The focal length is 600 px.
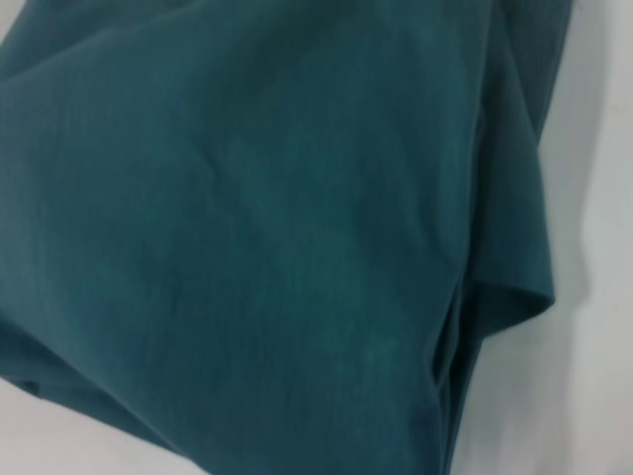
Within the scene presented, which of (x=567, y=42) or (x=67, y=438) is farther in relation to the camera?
(x=67, y=438)

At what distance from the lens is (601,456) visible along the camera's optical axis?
8.08 inches

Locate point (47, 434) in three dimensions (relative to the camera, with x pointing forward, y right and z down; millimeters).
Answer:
(304, -138, 98)

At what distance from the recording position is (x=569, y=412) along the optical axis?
0.212m

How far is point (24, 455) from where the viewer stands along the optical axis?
0.306m

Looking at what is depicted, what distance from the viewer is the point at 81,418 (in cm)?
30.0

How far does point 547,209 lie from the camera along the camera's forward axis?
0.232 metres

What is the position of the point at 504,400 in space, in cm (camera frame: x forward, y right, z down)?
(22.2, 6.7, 5.9)

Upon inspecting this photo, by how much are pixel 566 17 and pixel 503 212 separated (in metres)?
0.083

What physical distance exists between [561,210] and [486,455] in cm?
9.4

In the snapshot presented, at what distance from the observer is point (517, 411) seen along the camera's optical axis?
21.9 centimetres

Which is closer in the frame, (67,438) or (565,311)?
(565,311)

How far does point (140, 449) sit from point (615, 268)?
218 millimetres

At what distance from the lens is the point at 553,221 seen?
0.230 m

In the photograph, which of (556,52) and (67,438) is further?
(67,438)

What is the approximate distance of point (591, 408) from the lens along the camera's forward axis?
0.210 meters

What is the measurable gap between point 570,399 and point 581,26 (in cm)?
14.7
